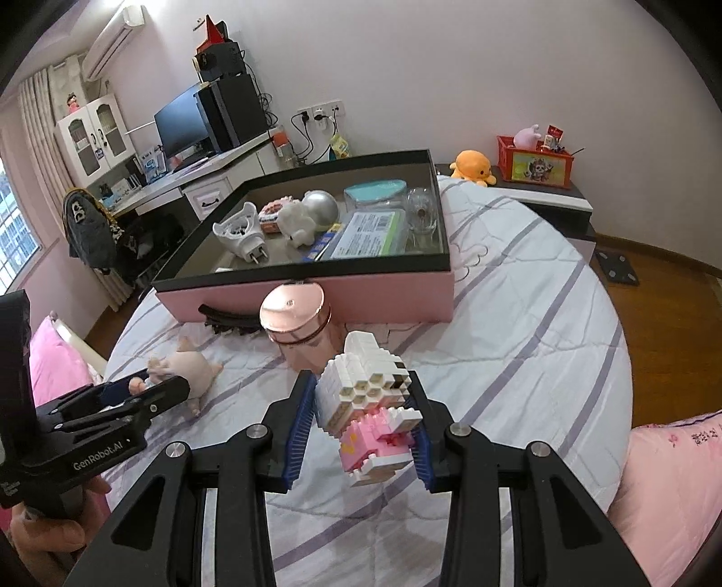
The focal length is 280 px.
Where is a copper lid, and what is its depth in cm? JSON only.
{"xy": [294, 310], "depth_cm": 16.6}
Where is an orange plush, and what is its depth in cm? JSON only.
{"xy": [472, 165], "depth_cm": 90.8}
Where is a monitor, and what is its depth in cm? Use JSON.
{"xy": [179, 121], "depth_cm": 112.5}
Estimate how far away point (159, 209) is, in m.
1.481
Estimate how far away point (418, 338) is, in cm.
19.0
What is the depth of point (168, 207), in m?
1.626
